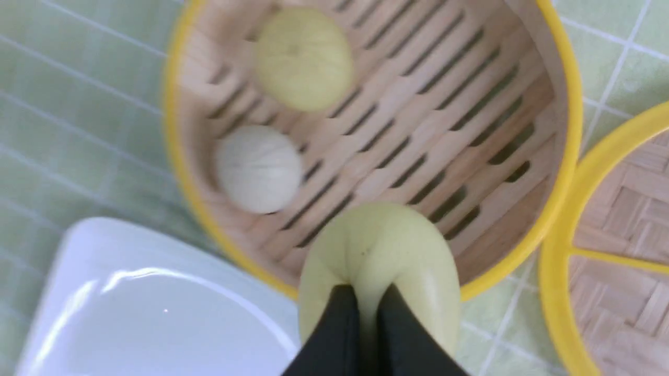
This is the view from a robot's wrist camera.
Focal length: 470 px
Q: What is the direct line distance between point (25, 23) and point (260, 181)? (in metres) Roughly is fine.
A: roughly 0.24 m
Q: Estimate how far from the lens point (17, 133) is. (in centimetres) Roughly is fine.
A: roughly 36 cm
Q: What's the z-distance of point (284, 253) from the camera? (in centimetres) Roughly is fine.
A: roughly 29 cm
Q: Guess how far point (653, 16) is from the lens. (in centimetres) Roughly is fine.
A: roughly 27 cm
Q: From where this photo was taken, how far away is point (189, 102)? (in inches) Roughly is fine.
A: roughly 11 in
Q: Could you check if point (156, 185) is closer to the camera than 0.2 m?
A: no
